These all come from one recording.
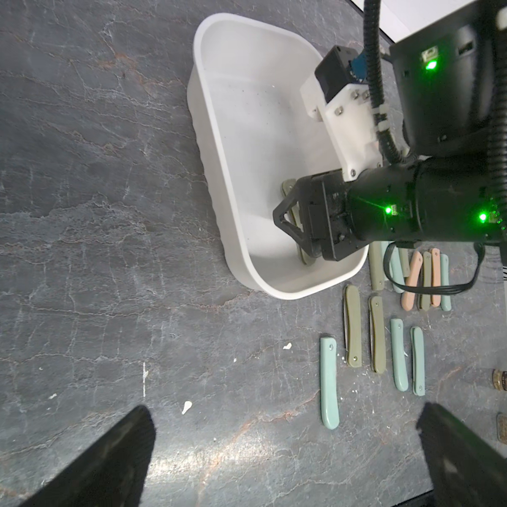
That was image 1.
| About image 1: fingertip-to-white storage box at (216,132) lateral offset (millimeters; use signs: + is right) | -54 |
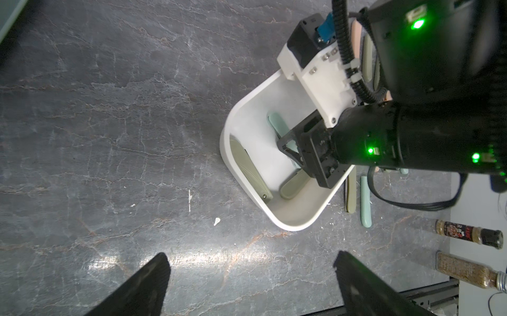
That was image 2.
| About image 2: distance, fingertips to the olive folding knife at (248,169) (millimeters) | 141 |
